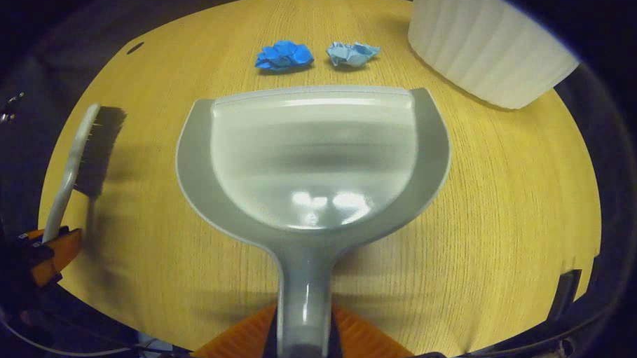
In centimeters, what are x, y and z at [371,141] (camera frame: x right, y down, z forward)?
(3.9, -3.3, 16.5)

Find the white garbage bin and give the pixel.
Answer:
(485,47)

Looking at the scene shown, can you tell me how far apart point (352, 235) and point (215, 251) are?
10.8cm

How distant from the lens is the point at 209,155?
0.552 ft

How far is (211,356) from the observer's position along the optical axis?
0.059 meters

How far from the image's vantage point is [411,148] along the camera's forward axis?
16.1cm

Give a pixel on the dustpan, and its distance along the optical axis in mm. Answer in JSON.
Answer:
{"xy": [312, 159], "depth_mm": 163}

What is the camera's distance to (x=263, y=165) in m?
0.164

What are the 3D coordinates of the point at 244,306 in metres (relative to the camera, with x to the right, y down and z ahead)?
(-0.056, 0.109, 0.139)

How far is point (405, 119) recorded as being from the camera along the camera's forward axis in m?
0.169

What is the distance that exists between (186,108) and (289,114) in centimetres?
12.9

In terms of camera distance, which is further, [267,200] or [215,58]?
[215,58]

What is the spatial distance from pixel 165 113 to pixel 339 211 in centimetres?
23.3

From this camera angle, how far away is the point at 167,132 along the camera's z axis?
19.9 cm

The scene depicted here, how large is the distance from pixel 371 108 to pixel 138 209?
244 mm

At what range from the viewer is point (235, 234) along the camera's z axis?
0.389 feet

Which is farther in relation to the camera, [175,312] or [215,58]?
[215,58]

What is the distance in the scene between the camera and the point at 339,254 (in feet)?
0.375
